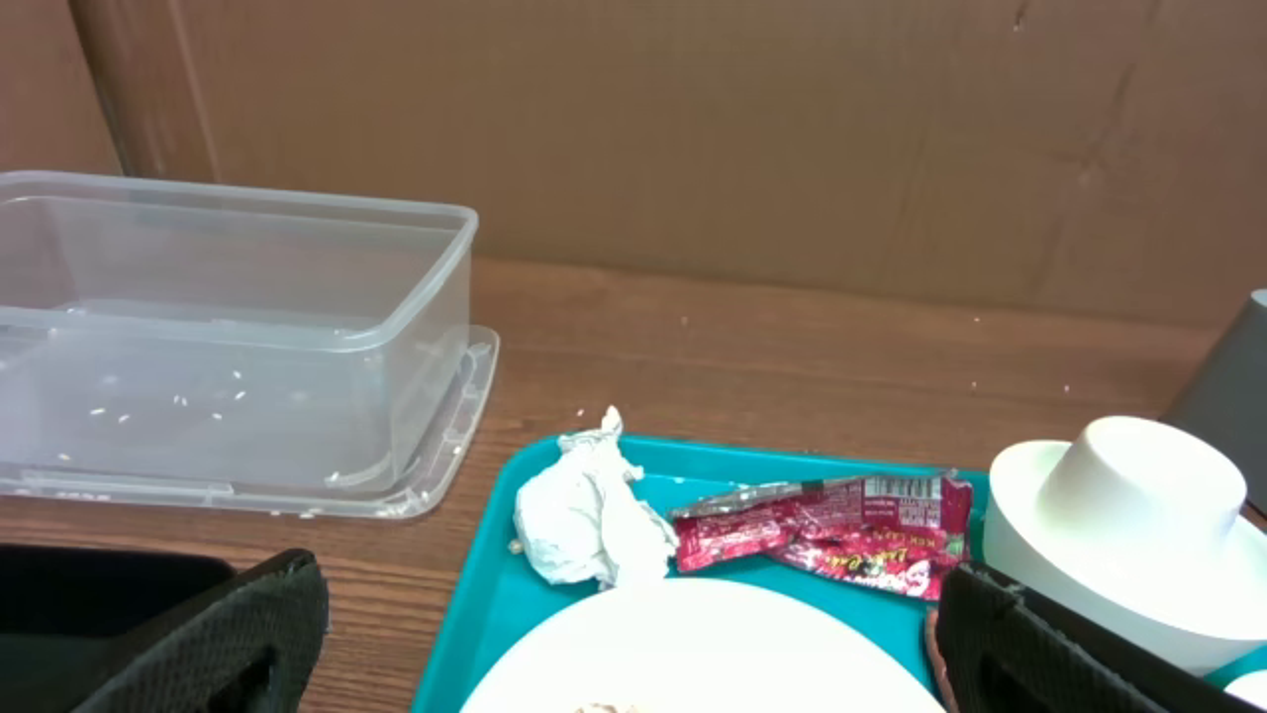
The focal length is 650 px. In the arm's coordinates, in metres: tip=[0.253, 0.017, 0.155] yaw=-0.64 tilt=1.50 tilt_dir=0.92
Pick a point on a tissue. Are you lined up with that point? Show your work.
Tissue: at (596, 535)
Going straight down, the gripper lands: below the picture
Gap right in the picture ≈ -0.004 m
Gap up in the picture ≈ 0.142 m
Picture right, in the arm's axes = (cos(yaw), sin(yaw)) = (cos(-0.64), sin(-0.64)) = (0.802, -0.597)
Picture up, in the arm's axes = (-sin(yaw), cos(yaw)) = (0.597, 0.802)
Move = gap right × picture right + gap up × picture up = -0.004 × (0.802, -0.597) + 0.142 × (0.597, 0.802) = (0.082, 0.116) m
New position = tip + move = (0.253, 0.017) + (0.082, 0.116) = (0.335, 0.133) m
Length of the move = √(0.082² + 0.116²) = 0.142 m
Lined up (within 0.02 m)? 0.142 ≥ 0.02, so no
